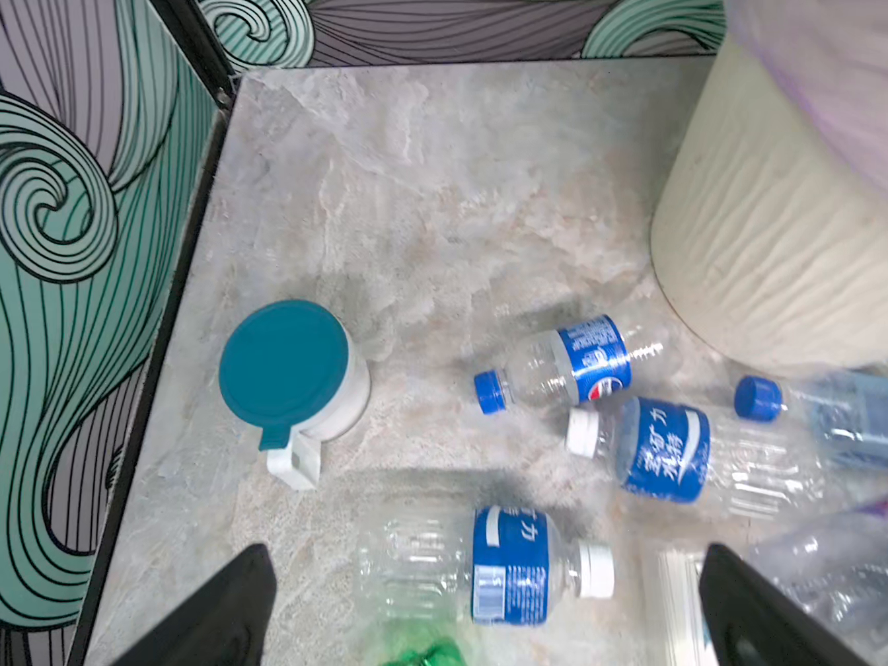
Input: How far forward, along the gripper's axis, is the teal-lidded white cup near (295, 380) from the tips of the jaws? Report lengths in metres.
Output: 0.183 metres
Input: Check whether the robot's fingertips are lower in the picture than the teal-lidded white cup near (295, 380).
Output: yes
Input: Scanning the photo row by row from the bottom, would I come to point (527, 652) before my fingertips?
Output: yes
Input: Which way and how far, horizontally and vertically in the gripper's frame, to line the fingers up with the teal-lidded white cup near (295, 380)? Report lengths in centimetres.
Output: left 12.4 centimetres; down 8.5 centimetres
